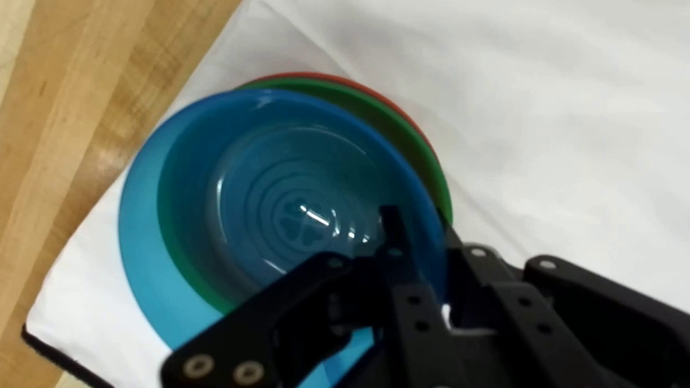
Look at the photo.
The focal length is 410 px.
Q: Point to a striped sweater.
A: No striped sweater in view, so I can't say.
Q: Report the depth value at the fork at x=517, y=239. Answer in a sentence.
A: No fork in view, so I can't say.
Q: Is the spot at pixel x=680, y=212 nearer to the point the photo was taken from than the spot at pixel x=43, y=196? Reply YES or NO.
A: YES
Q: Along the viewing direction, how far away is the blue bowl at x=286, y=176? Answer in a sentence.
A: The distance from the camera to the blue bowl at x=286, y=176 is 20 centimetres.
